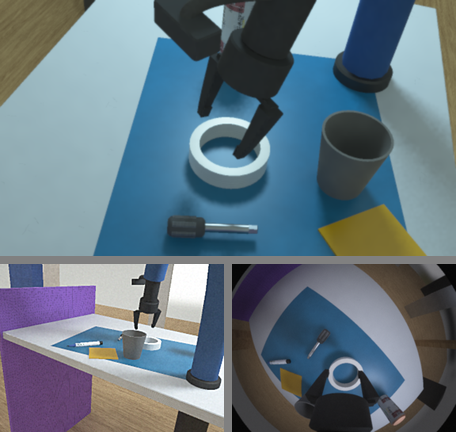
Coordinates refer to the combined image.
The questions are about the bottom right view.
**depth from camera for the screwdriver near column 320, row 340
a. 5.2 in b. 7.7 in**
b

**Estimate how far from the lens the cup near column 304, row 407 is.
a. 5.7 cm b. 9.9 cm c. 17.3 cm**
c

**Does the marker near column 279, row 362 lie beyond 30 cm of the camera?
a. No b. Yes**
a

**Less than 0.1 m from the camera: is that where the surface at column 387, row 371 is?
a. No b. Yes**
a

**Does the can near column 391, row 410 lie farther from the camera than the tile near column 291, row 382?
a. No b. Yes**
a

